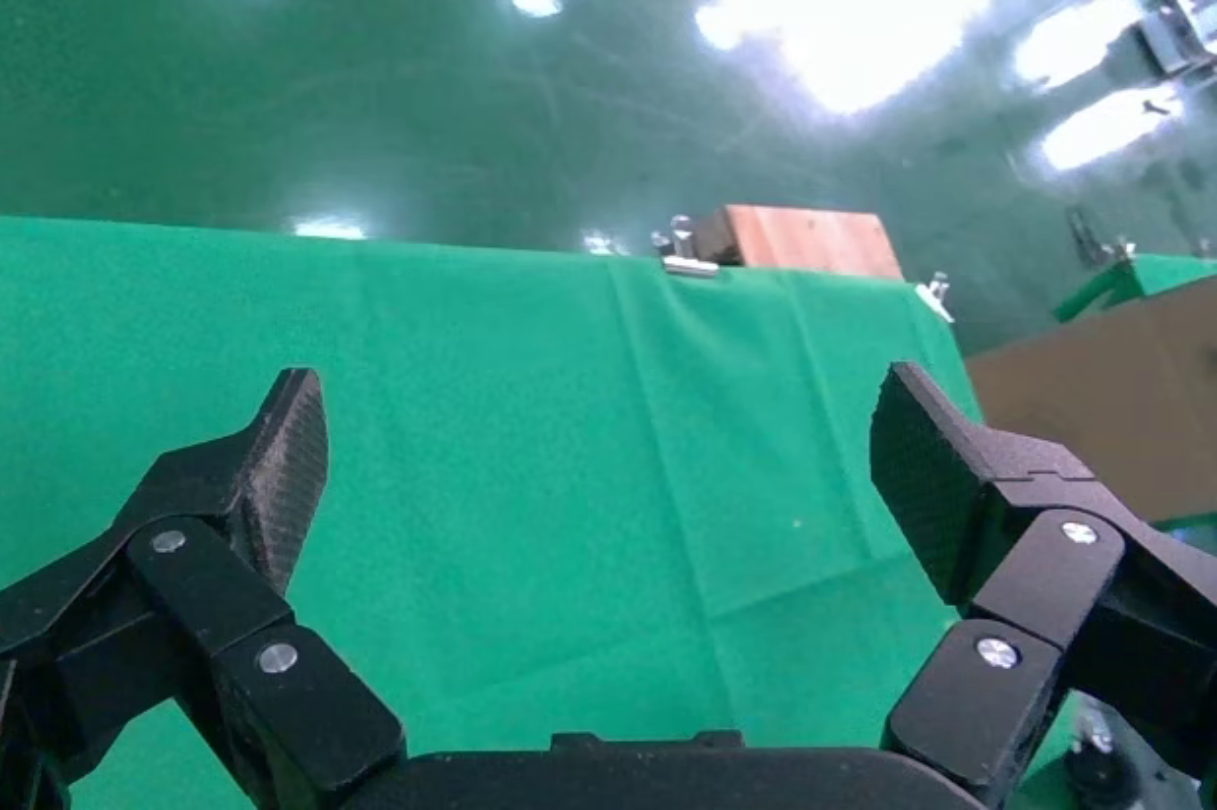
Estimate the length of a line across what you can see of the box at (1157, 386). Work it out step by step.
Physical size ~ 40.2 cm
Edges: (1131, 303), (1197, 513)
Size in the image = sqrt((1197 - 1131)**2 + (513 - 303)**2) = 220 px
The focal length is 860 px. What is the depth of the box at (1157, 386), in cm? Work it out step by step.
Depth = focal length * physical size / size in the image = 860 * 40.2 / 220 = 157.1 cm
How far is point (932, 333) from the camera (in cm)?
110.5
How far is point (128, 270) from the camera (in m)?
0.510
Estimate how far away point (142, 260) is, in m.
0.517
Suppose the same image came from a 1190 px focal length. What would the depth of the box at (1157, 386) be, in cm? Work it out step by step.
Depth = focal length * physical size / size in the image = 1190 * 40.2 / 220 = 217.4 cm
